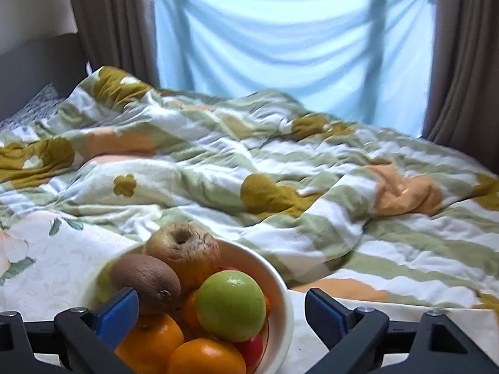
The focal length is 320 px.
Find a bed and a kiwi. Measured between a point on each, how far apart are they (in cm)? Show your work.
Bed: at (215, 176), depth: about 74.9 cm
Kiwi: at (146, 281), depth: about 22.2 cm
Difference across the image: about 15.2 cm
Depth difference = 74.9 - 22.2 = 52.7 cm
Total distance = sqrt(difference across the image^2 + depth difference^2) = sqrt(15.2^2 + 52.7^2) = 54.8 cm
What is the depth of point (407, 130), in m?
1.20
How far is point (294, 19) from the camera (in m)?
1.14
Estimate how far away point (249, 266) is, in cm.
30.8
